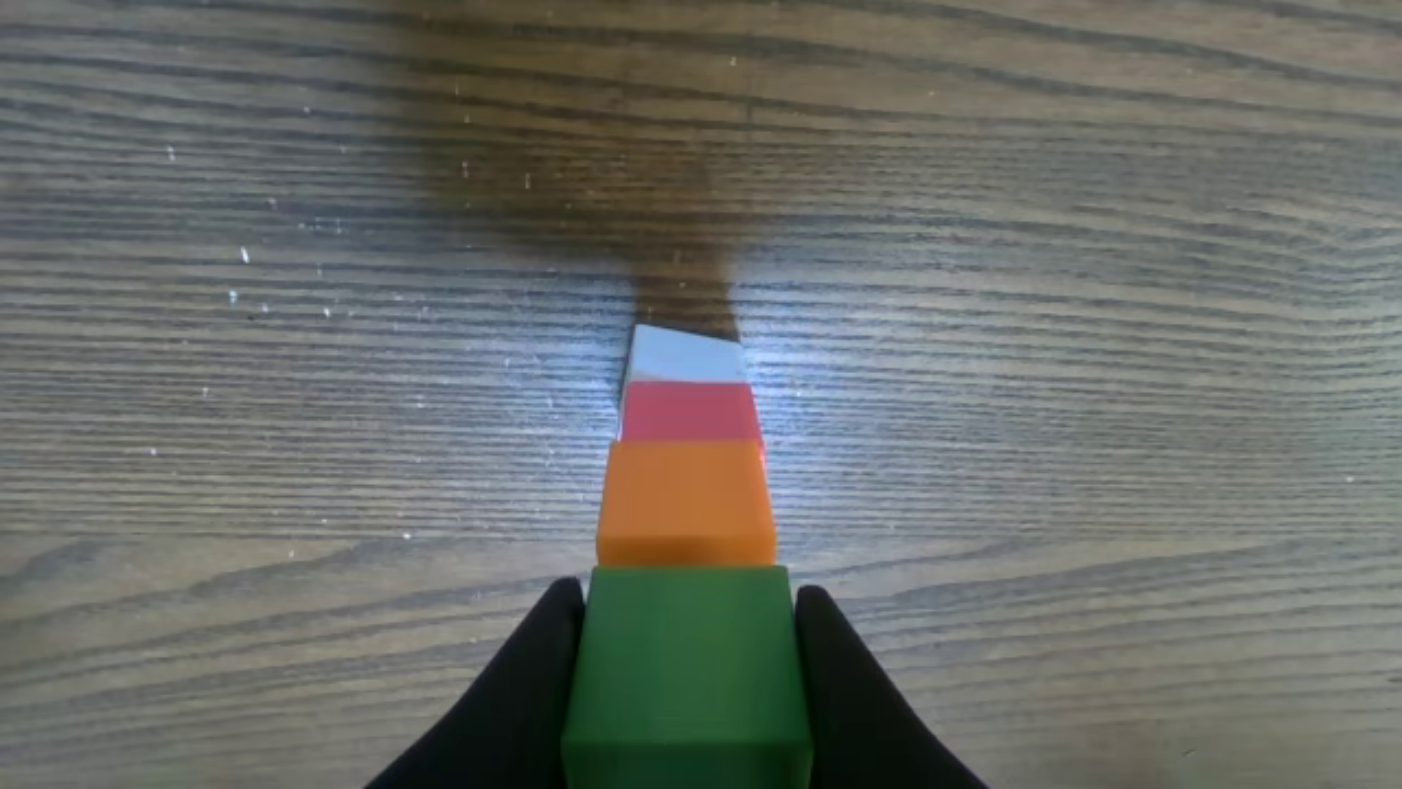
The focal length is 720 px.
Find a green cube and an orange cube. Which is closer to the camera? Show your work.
Green cube: at (688, 711), depth ~ 7.4 cm
Orange cube: at (684, 513), depth ~ 10.4 cm
Depths: 7.4 < 10.4
Closer: green cube
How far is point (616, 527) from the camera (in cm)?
10.1
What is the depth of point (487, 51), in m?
0.141
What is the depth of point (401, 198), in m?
0.153
